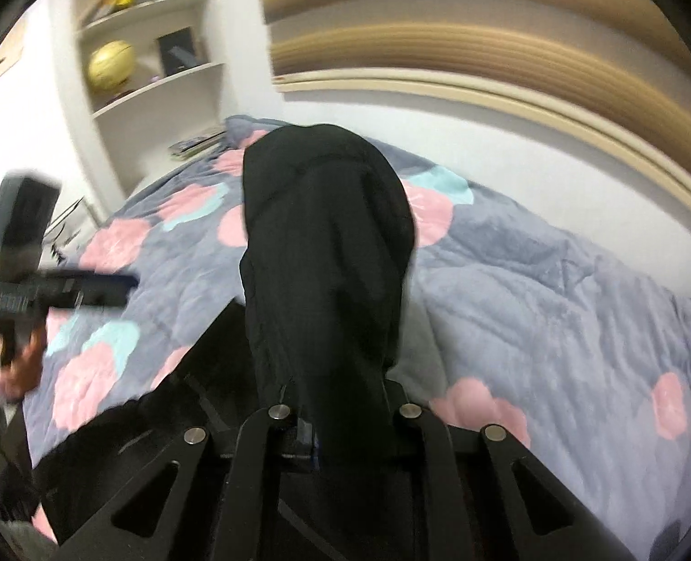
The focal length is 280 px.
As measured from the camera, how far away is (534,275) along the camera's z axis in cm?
40.9

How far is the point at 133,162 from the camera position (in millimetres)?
874

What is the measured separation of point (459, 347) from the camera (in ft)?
1.184

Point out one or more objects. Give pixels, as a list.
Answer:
- hood (326, 265)

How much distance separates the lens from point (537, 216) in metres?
0.491

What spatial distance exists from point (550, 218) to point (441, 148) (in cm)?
29.4

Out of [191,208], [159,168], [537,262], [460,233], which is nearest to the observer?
[537,262]

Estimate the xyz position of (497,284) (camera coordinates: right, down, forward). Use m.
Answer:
(0.252, 0.006, 0.422)

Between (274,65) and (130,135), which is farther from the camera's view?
(130,135)

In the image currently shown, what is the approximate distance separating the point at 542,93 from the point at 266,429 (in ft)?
1.943

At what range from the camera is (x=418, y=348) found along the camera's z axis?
366 millimetres

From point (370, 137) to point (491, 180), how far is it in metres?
0.335

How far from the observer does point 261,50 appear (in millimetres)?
691

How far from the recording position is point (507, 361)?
33.2cm

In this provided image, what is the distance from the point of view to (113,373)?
1.182 feet

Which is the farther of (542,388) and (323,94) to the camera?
(323,94)

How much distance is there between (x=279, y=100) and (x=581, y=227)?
952 millimetres

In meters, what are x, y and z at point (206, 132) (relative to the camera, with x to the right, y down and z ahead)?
(-0.612, -0.658, 1.018)
